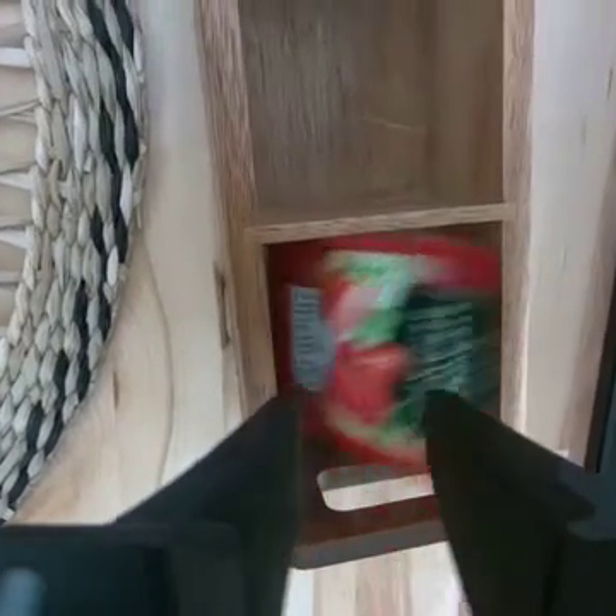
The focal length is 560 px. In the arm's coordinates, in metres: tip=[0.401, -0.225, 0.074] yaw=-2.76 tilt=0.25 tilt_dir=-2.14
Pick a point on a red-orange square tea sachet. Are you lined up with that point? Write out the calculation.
Red-orange square tea sachet: at (394, 349)
Where the gripper would land: (363, 405)
Gap right in the picture ≈ 0.005 m
Gap up in the picture ≈ 0.011 m
Picture right, in the arm's axes = (cos(yaw), sin(yaw)) = (cos(-2.76), sin(-2.76)) = (-0.928, -0.372)
Picture up, in the arm's axes = (-sin(yaw), cos(yaw)) = (0.372, -0.928)
Move = gap right × picture right + gap up × picture up = 0.005 × (-0.928, -0.372) + 0.011 × (0.372, -0.928) = (-0.001, -0.012) m
Target = tip + move = (0.401, -0.225) + (-0.001, -0.012) = (0.400, -0.237) m
Length of the move = √((-0.001)² + (-0.012)²) = 0.012 m
Lined up (within 0.02 m)? 0.012 < 0.02, so yes
